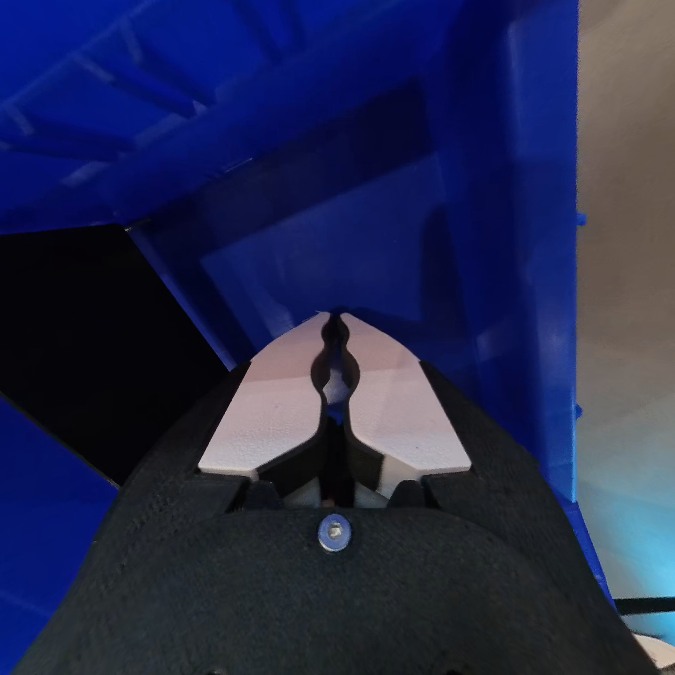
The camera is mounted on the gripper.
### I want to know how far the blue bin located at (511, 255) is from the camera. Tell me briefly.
Estimated at 85 millimeters.

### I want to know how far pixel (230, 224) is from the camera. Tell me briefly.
Estimated at 124 millimeters.

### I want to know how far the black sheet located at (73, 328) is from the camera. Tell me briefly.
Estimated at 89 millimeters.

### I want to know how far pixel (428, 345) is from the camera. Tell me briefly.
Estimated at 150 millimeters.

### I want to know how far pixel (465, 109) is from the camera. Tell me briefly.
Estimated at 81 millimeters.

